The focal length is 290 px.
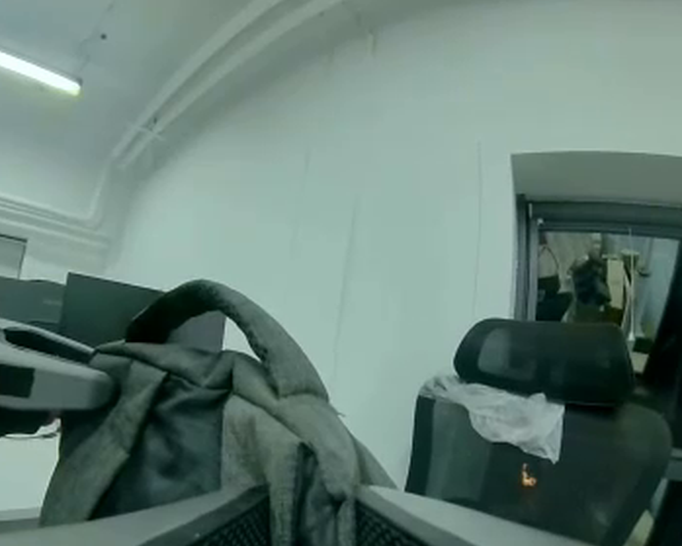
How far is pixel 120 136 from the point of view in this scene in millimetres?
2435

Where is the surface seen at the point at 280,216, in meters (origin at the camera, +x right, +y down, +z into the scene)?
(-0.282, -0.273, 1.405)

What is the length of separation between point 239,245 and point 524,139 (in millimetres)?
1321

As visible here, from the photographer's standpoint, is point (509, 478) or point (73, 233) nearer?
point (509, 478)

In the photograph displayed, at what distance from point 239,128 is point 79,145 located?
195.1 centimetres

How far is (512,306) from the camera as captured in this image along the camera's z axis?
2.520 feet

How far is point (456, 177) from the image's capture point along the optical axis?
0.95m

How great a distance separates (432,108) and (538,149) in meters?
0.43

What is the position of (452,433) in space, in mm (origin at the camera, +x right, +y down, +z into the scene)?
(250, 334, 558)

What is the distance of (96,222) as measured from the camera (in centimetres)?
265.6

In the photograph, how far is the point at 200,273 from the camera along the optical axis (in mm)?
1705

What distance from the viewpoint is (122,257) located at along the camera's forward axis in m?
2.91

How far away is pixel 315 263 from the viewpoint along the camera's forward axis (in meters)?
1.20

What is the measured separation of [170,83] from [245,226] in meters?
1.38

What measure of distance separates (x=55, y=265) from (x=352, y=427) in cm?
359.0

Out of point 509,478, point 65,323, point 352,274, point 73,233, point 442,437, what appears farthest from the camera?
point 73,233

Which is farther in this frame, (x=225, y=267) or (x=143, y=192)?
(x=143, y=192)

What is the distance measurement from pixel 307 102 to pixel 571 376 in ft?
5.43

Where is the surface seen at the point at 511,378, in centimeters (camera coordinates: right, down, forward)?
(35.4, 20.0, 54.0)

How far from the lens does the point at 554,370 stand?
0.49 meters

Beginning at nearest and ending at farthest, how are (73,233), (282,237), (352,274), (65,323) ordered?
1. (65,323)
2. (352,274)
3. (282,237)
4. (73,233)

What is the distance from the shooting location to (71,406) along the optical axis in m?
0.12

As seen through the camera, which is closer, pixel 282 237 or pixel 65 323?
pixel 65 323
